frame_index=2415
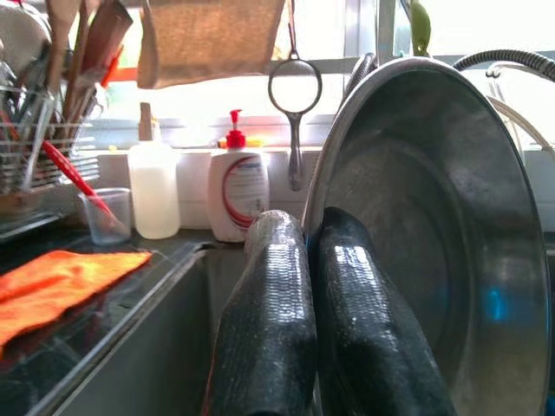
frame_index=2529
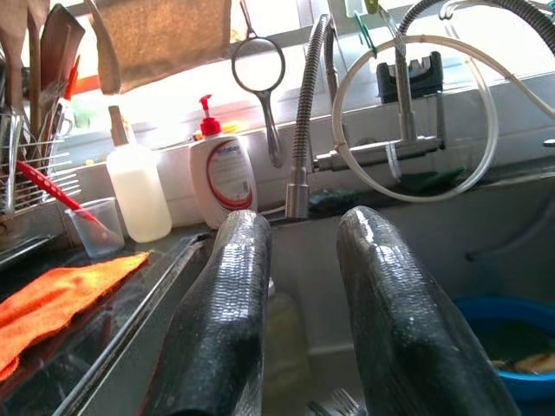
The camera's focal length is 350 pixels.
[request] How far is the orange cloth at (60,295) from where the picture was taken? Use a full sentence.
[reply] From the look of it, the orange cloth at (60,295) is 35.9 cm from the camera.
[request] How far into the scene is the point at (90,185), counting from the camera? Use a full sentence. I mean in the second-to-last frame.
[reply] In camera coordinates, the point at (90,185) has a depth of 56.2 cm.
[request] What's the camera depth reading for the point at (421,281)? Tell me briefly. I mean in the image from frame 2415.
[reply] The depth of the point at (421,281) is 17.8 cm.
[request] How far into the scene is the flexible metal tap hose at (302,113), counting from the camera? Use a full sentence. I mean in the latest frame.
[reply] The z-distance from the camera to the flexible metal tap hose at (302,113) is 33.6 cm.
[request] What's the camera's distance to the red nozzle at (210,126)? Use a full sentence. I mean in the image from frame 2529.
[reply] The estimated depth of the red nozzle at (210,126) from the camera is 48.9 cm.
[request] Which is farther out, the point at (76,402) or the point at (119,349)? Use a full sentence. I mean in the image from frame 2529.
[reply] Seen from the camera, of the point at (76,402) and the point at (119,349) the further one is the point at (119,349).
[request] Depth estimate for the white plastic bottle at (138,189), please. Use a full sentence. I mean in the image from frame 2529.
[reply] The white plastic bottle at (138,189) lies at roughly 51.2 cm from the camera.
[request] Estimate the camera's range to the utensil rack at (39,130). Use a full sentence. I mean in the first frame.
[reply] The distance between the lens and the utensil rack at (39,130) is 41.1 cm.
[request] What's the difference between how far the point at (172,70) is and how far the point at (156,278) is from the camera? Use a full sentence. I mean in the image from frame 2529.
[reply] Measured from the camera, the point at (172,70) sits behind the point at (156,278) by 15.2 cm.
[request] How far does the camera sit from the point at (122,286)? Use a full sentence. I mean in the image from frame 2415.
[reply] Along the camera's viewing axis, the point at (122,286) is 36.7 cm out.
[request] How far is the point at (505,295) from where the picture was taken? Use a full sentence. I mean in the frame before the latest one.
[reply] From where the picture was taken, the point at (505,295) is about 18.7 cm away.
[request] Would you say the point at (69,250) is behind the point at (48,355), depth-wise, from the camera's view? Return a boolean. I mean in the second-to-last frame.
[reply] true
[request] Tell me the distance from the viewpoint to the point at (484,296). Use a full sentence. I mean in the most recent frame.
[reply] The distance between the lens and the point at (484,296) is 49.3 cm.
